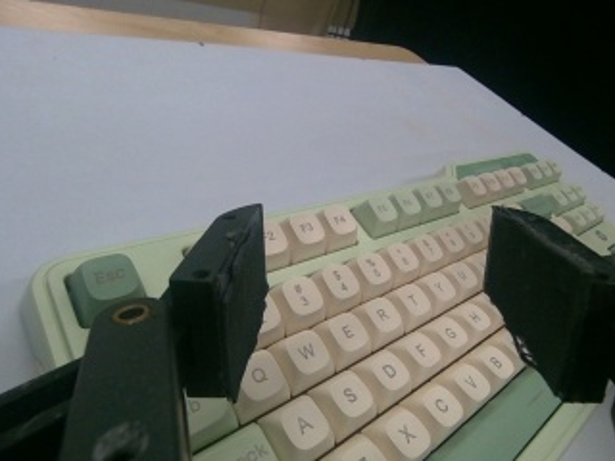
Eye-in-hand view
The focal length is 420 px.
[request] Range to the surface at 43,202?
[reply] Approximately 19.1 centimetres.
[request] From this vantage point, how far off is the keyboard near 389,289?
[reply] Approximately 17.6 centimetres.
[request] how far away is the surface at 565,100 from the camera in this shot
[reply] Approximately 91.8 centimetres.
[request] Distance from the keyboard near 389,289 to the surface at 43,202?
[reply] Approximately 15.7 centimetres.
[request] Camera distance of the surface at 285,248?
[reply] Approximately 16.2 centimetres.
